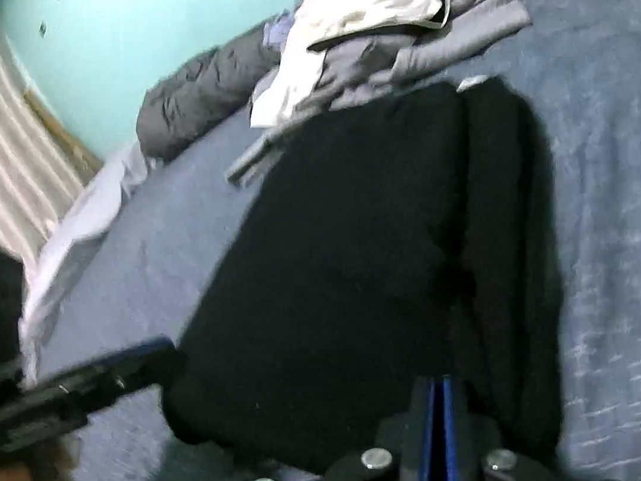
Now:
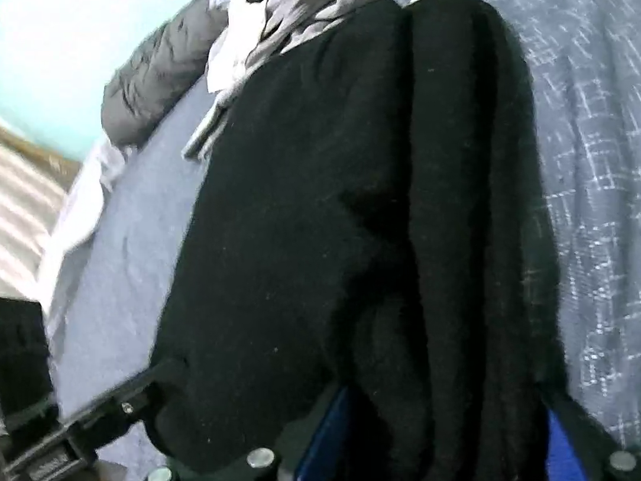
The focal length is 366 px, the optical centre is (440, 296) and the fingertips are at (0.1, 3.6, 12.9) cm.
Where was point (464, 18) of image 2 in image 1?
[512, 110]
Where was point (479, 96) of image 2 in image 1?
[523, 176]
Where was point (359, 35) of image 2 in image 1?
[422, 107]
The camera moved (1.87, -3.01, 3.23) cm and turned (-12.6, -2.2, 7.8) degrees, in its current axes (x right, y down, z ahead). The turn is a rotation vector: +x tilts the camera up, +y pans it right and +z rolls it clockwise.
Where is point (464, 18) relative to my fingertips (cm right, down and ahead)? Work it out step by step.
Match in image 1: (512, 110)
Lens distortion: too large to triangulate
Estimated depth ≈ 12.8 cm
Right of the camera ≈ 1.1 cm
Down from the camera ≈ -12.5 cm
From the fingertips = (right, down, depth) - fingertips = (1.1, -12.5, 12.8) - (0.1, 3.6, 12.9) = (1.0, -16.1, -0.1) cm
Between the fingers? no
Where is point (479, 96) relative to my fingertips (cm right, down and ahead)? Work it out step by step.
Match in image 1: (523, 176)
Lens distortion: too large to triangulate
Estimated depth ≈ 12.0 cm
Right of the camera ≈ 1.5 cm
Down from the camera ≈ -7.4 cm
From the fingertips = (right, down, depth) - fingertips = (1.5, -7.4, 12.0) - (0.1, 3.6, 12.9) = (1.4, -11.0, -0.9) cm
Between the fingers? no
